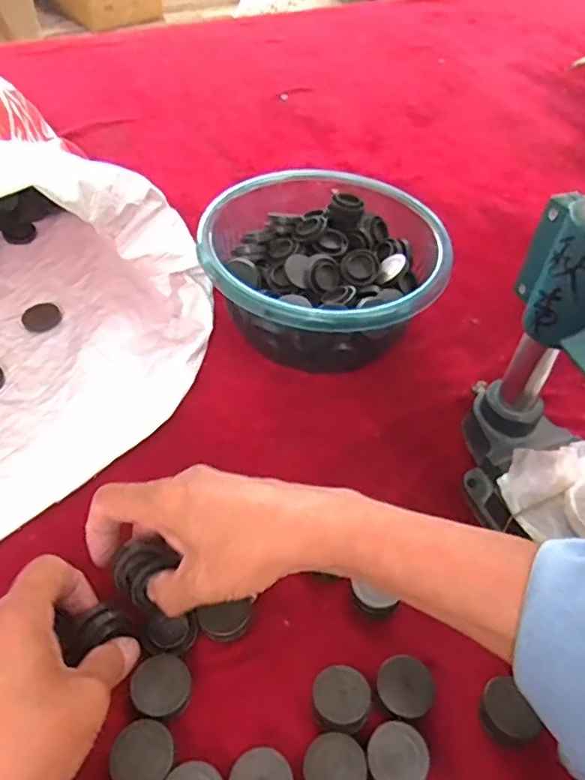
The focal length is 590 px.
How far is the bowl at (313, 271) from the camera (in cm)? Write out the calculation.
Edge pixels: (197, 256), (453, 256)
Real size ≈ 23.1 cm
Size in pixels = 453 - 197 = 256 px
Distance from the camera = focal length × real size / size in pixels = 590 × 23.1 / 256 = 53.2 cm
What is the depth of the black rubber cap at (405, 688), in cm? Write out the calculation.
Edge pixels: (405, 655), (405, 720)
Real size ≈ 3.8 cm
Size in pixels = 720 - 655 = 65 px
Distance from the camera = focal length × real size / size in pixels = 590 × 3.8 / 65 = 34.5 cm
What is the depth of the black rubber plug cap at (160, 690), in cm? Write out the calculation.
Edge pixels: (162, 653), (162, 720)
Real size ≈ 3.8 cm
Size in pixels = 720 - 653 = 67 px
Distance from the camera = focal length × real size / size in pixels = 590 × 3.8 / 67 = 33.5 cm
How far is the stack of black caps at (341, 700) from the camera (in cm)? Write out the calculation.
Edge pixels: (342, 665), (342, 732)
Real size ≈ 3.9 cm
Size in pixels = 732 - 665 = 67 px
Distance from the camera = focal length × real size / size in pixels = 590 × 3.9 / 67 = 34.3 cm
